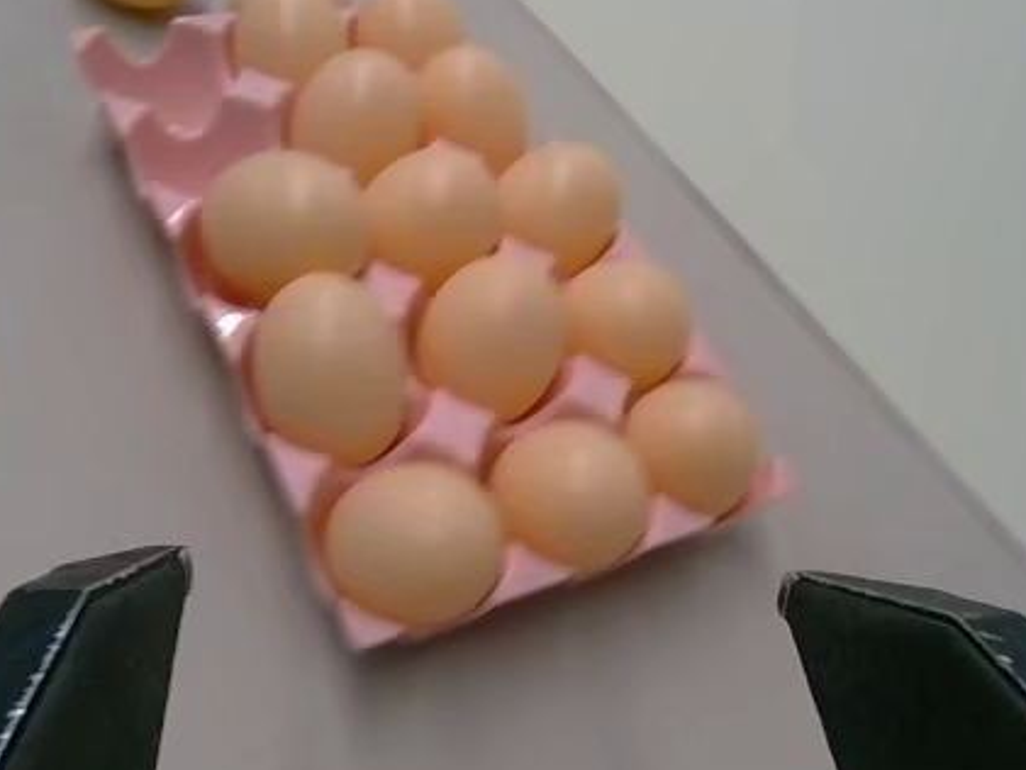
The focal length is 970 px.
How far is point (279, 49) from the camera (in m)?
0.313
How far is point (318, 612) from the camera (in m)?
0.244
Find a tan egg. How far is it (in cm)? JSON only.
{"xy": [281, 215], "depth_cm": 25.2}
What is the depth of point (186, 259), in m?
0.264
